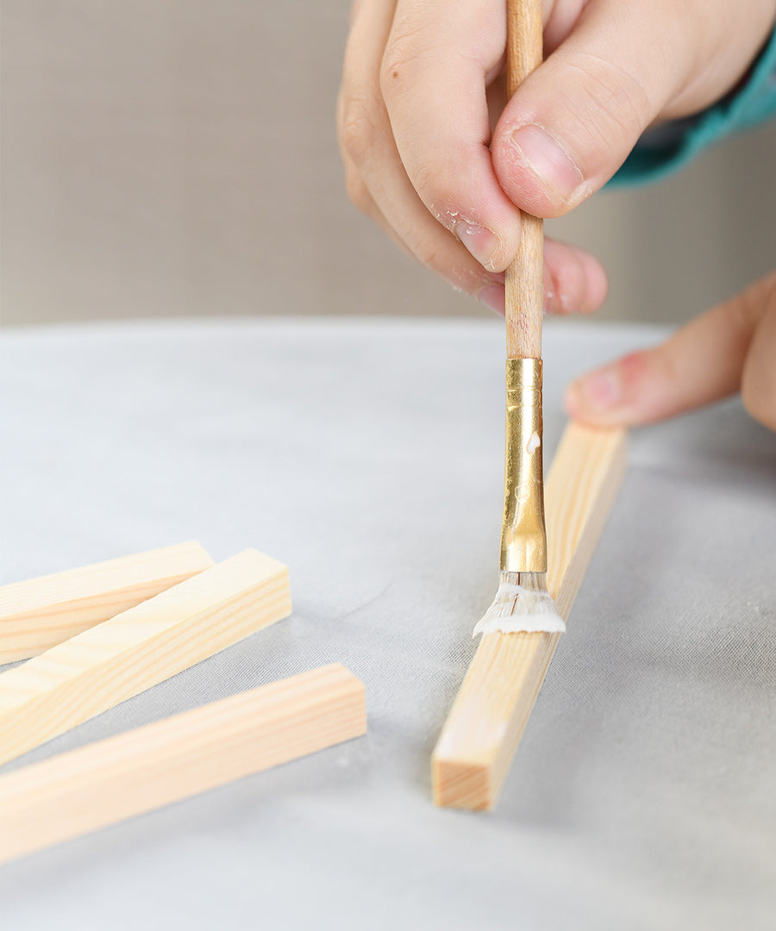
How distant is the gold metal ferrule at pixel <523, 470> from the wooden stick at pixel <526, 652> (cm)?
I'd say 3.2 cm.
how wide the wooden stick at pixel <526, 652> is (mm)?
I'd estimate 11 mm.
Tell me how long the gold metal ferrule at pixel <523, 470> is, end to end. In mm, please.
Estimated 36 mm.
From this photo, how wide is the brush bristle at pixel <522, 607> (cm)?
My estimate is 1.3 cm.
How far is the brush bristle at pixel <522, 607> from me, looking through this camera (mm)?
That's 241 mm.
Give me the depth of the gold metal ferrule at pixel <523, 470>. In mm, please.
Approximately 247 mm.
